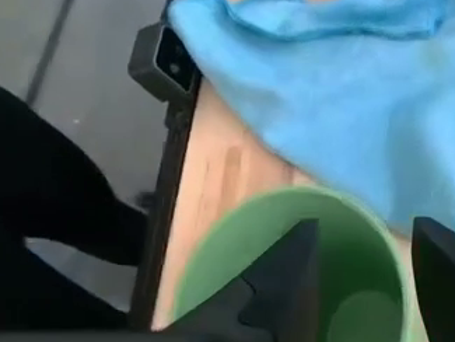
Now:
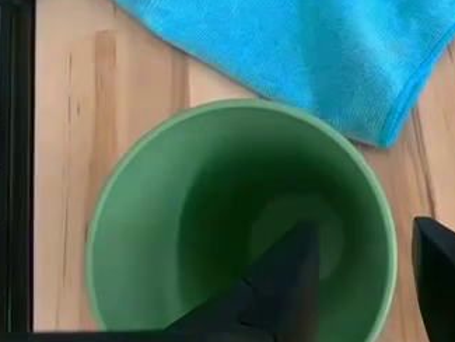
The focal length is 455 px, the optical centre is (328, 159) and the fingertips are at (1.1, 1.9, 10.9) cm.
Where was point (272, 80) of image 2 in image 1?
[360, 188]
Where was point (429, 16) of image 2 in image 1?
out of view
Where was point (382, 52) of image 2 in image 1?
out of view
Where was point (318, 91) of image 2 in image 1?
[397, 198]
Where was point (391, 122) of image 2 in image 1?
out of view
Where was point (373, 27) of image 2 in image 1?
[449, 144]
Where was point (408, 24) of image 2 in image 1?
out of view
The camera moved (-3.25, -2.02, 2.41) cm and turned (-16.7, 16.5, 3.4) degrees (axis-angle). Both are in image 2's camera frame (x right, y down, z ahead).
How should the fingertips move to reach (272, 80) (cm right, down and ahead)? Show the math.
Same point in image 1: (360, 188)
Lens distortion: small
With the camera's turn undone = (360, 188) rotated by (16.7, -16.5, -3.4) degrees = (223, 54)
Disparity in x = 223 - 272 = -49 px
Pixels from centre = 223 - 328 = -105 px
Depth = (focal length · move right - pixels from centre · move ahead) / disparity = (455 · (-3.25) - (-105) · 2.41) / (-49) = (-1478.75 - (-253.05)) / (-49) = -1225.7 / (-49) = 25.0 cm
Right of the camera = (x - centre x) · depth / focal length = (272 - 328) · 25.0 / 455 = -3.1 cm
Down from the camera = (y - centre y) · depth / focal length = (80 - 159) · 25.0 / 455 = -4.3 cm
From the fingertips = (right, down, depth) - fingertips = (-3.1, -4.3, 25.0) - (1.1, 1.9, 10.9) = (-4.2, -6.2, 14.1) cm
Between the fingers? no
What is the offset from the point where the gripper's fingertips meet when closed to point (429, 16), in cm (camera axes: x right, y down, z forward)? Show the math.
Same point in image 1: out of view, so can't triangulate
Depth ≈ 24.5 cm
Right of the camera = (x - centre x) · depth / focal length = (429 - 328) · 24.5 / 455 = 5.4 cm
Down from the camera = (y - centre y) · depth / focal length = (16 - 159) · 24.5 / 455 = -7.7 cm
From the fingertips = (right, down, depth) - fingertips = (5.4, -7.7, 24.5) - (1.1, 1.9, 10.9) = (4.3, -9.6, 13.6) cm
Between the fingers? no
